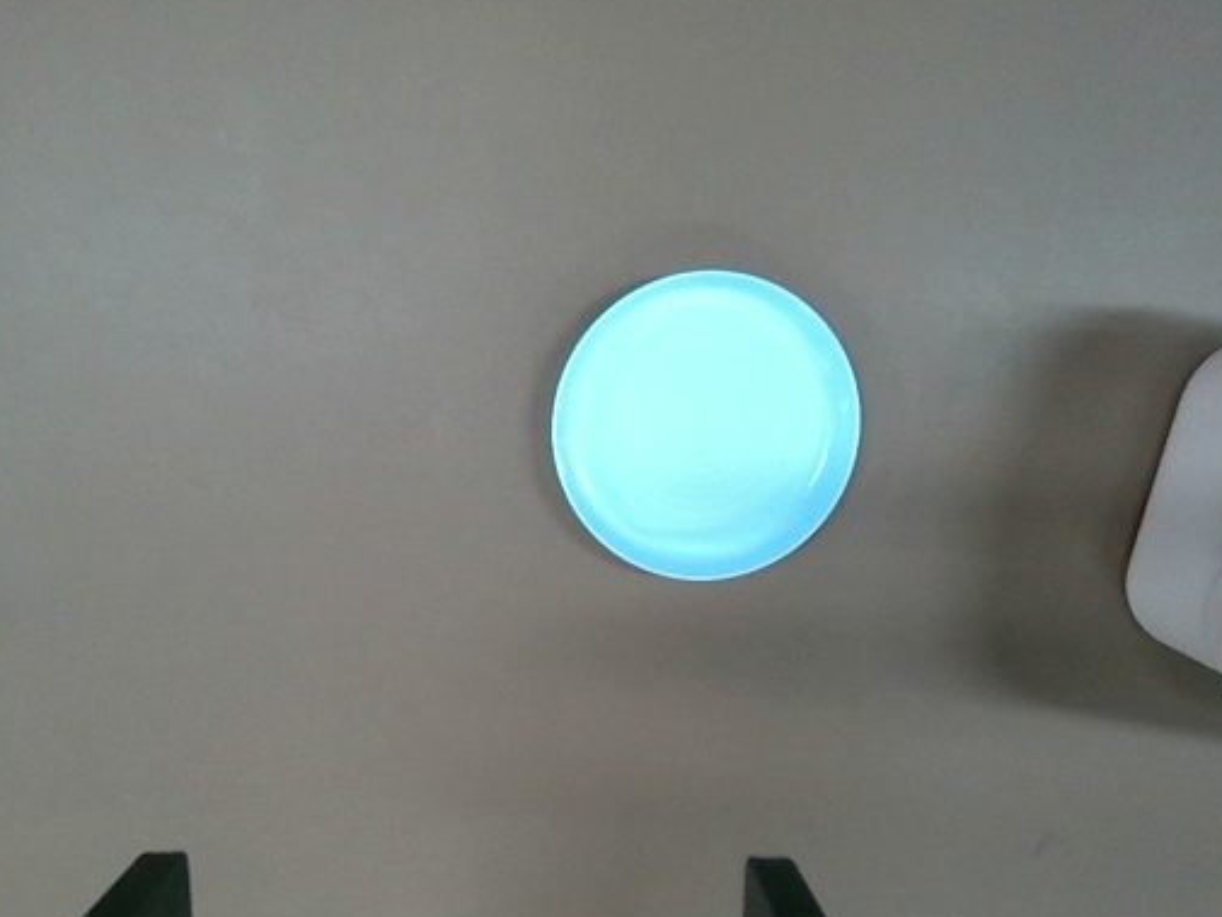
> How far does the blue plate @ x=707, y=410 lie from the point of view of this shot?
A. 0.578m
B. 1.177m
A
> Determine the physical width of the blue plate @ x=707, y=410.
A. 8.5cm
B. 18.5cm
B
